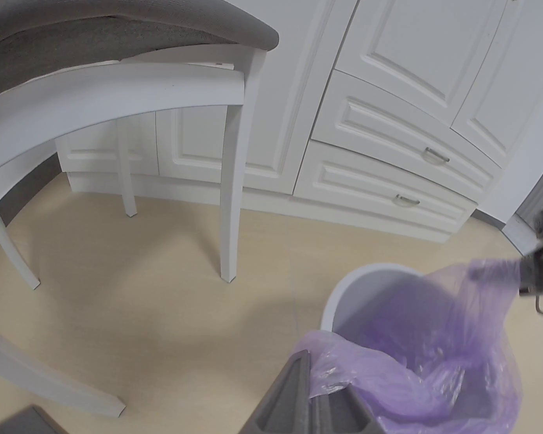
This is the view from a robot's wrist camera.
Is the distance from the camera to point (447, 97) smaller than the distance from the camera to point (449, 256)? Answer yes or no. -> yes
Let me know the depth of point (129, 243). -> It's 474 millimeters away.
Roughly how much farther back than point (172, 304) is point (426, 134)? -> By about 100 millimeters.
Give me the depth of point (222, 247). -> The depth is 382 millimeters.
What's the camera depth reading for point (314, 194)? -> Point (314, 194) sits about 622 millimeters away.
